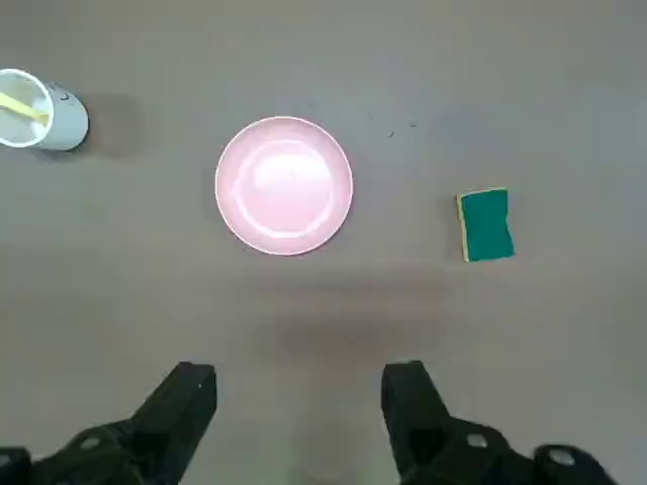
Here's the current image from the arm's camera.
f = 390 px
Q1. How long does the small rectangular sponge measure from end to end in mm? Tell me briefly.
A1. Probably 103 mm.

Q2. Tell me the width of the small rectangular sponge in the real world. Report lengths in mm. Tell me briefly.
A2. 69 mm or so.

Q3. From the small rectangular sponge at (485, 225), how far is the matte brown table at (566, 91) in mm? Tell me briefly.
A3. About 229 mm, straight-line.

